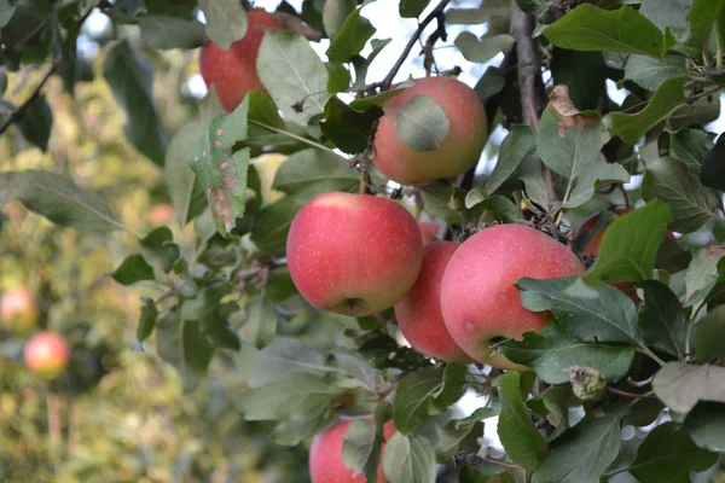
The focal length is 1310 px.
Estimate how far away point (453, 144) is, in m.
0.85
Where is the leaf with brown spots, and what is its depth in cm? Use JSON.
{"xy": [225, 168], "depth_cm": 74.9}
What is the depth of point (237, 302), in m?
1.04
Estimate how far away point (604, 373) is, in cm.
67.2
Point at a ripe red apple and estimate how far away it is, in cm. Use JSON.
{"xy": [496, 290], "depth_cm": 72.0}
